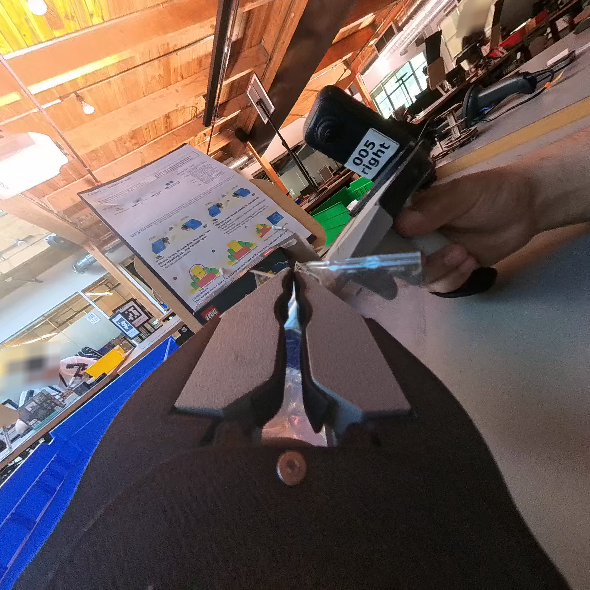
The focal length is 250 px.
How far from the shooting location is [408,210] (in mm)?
165

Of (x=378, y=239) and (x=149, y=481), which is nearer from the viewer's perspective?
(x=149, y=481)

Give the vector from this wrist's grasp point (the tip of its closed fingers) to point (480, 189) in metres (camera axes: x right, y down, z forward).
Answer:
(0.128, -0.058, 0.019)

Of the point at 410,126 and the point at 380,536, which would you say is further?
the point at 410,126

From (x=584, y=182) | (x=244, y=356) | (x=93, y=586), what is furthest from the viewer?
(x=584, y=182)

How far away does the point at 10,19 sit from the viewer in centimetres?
210.2

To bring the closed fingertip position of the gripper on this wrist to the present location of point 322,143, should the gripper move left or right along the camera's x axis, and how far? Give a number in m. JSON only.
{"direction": "right", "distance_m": 0.025}

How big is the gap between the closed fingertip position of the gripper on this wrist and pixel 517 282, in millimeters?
188

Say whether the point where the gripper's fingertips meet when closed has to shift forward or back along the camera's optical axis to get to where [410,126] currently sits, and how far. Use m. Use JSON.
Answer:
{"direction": "forward", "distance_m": 0.067}

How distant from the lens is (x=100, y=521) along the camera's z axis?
1.70 inches

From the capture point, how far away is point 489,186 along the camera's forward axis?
0.172m

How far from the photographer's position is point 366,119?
19.9cm

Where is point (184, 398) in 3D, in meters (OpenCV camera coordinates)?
(-0.030, 0.028, 0.067)

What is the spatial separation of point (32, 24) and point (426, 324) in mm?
4014

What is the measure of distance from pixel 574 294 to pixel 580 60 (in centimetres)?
79.2

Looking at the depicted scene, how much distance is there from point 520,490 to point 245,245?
472mm

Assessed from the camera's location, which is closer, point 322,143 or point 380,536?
point 380,536

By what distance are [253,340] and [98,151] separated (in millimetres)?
5845

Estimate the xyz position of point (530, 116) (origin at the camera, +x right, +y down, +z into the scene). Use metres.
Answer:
(0.435, -0.330, 0.456)

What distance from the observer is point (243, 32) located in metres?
4.010

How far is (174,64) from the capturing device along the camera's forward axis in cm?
365.3

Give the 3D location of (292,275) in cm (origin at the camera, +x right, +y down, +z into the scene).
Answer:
(-0.1, -1.0, 12.7)

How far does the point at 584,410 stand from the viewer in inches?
4.59

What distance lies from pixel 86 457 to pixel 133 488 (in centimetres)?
48.2

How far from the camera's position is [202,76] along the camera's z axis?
417.1 centimetres

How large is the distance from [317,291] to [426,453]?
6.9 centimetres

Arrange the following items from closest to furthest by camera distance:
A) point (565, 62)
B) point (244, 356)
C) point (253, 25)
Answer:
point (244, 356)
point (565, 62)
point (253, 25)
